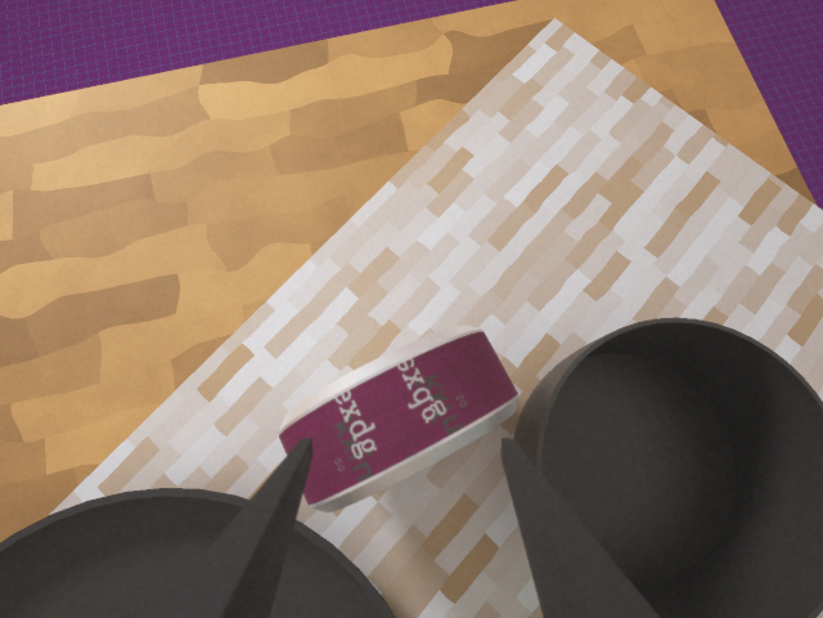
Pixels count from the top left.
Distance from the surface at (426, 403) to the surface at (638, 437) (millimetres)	130
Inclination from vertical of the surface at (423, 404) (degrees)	82
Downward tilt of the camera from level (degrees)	76
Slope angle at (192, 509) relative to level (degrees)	31
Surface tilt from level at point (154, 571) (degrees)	0
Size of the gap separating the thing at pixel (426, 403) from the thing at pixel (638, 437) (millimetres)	8
